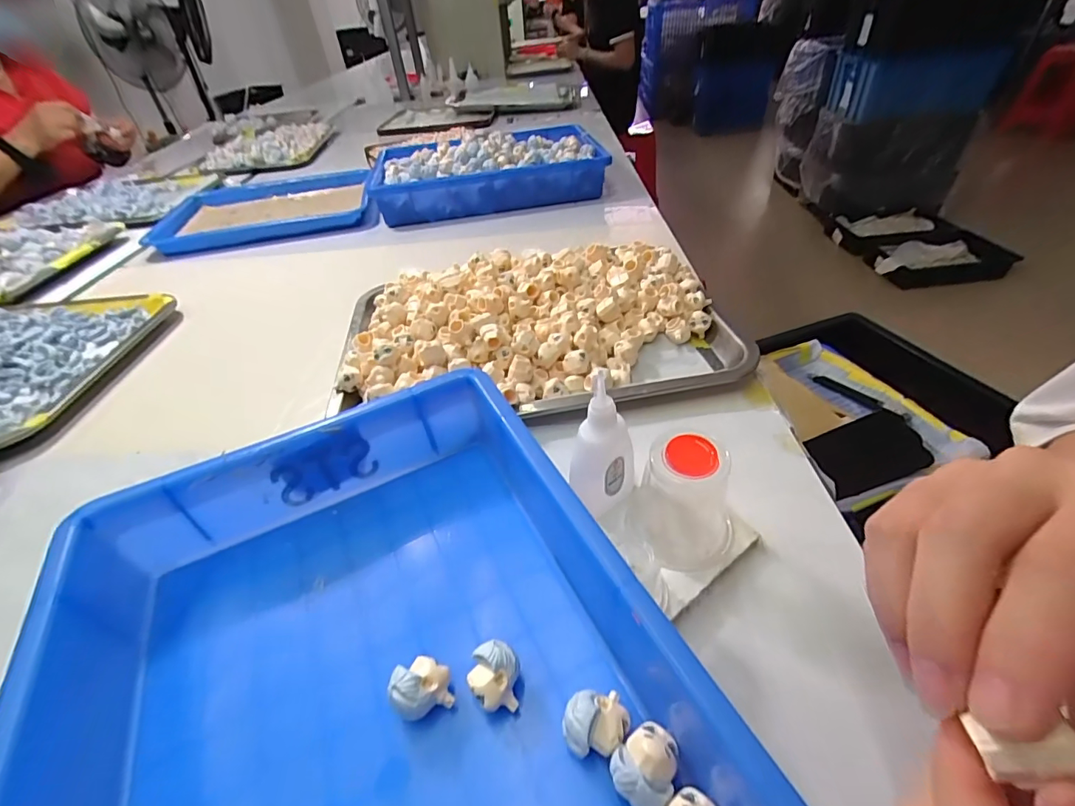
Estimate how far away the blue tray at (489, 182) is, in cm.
78.1
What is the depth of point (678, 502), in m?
0.23
